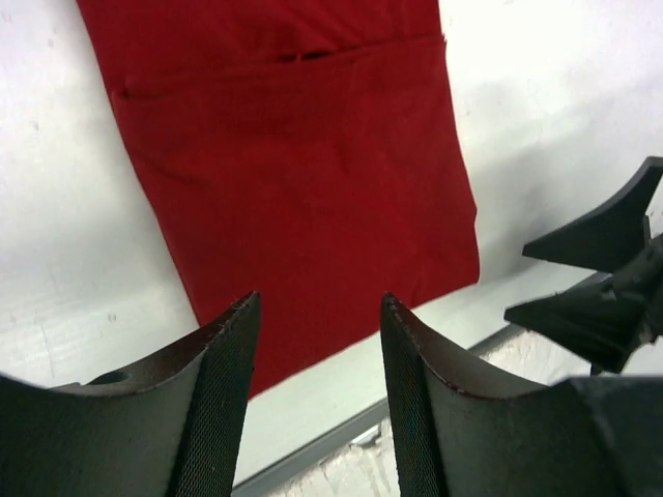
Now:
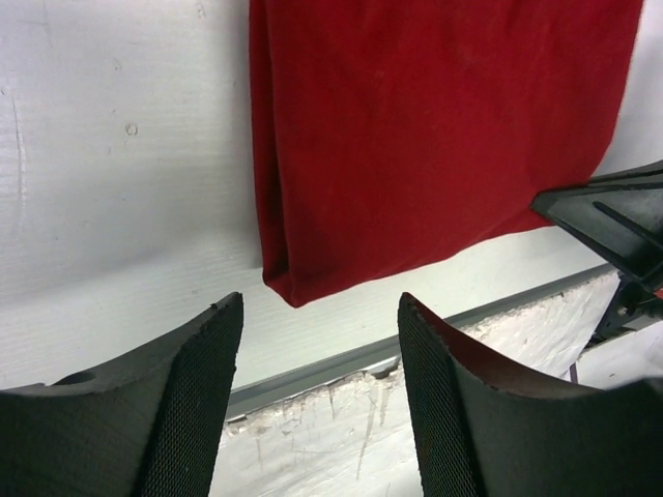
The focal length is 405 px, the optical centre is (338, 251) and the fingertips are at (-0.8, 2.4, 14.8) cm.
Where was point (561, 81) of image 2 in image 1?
[412, 182]
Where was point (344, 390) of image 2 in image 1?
[335, 465]
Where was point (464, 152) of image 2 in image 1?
[345, 260]
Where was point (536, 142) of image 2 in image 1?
[414, 227]
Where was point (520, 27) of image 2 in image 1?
[356, 165]
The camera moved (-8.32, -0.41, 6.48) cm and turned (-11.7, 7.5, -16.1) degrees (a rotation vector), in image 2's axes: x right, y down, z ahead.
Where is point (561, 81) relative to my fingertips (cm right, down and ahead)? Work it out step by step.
Same point in image 1: (412, 182)
Lens distortion: small
Without the rotation = (412, 182) rotated by (11.7, -7.5, 16.1) degrees = (390, 113)
Shift in x = 390 − 561 = -171 px
Pixels from centre = 390 − 338 = 52 px
Depth = (focal length × move right − pixels from centre × move ahead) ÷ shift = (405 × (-8.32) − 52 × 6.48) ÷ (-171) = (-3369.6 − 336.96) ÷ (-171) = -3706.56 ÷ (-171) = 21.7 cm
Right of the camera ≈ 12.2 cm
Down from the camera ≈ -9.3 cm
Offset = (right, down, depth) − fingertips = (12.2, -9.3, 21.7) − (-0.8, 2.4, 14.8) = (13.0, -11.7, 6.9) cm
If I closed now, would that point be between the fingertips? no
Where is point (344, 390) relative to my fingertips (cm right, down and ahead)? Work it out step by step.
Same point in image 1: (335, 465)
Lens distortion: small
Without the rotation = (335, 465) rotated by (11.7, -7.5, 16.1) degrees = (240, 356)
Shift in x = 240 − 344 = -104 px
Pixels from centre = 240 − 338 = -98 px
Depth = (focal length × move right − pixels from centre × move ahead) ÷ shift = (405 × (-8.32) − (-98) × 6.48) ÷ (-104) = (-3369.6 − (-635.04)) ÷ (-104) = -2734.56 ÷ (-104) = 26.3 cm
Right of the camera = (x − centre x) × depth ÷ focal length = (344 − 338) × 26.3 ÷ 405 = 0.4 cm
Down from the camera = (y − centre y) × depth ÷ focal length = (390 − 251) × 26.3 ÷ 405 = 9.0 cm
Offset = (right, down, depth) − fingertips = (0.4, 9.0, 26.3) − (-0.8, 2.4, 14.8) = (1.2, 6.6, 11.5) cm
If I closed now, would that point be between the fingertips? no
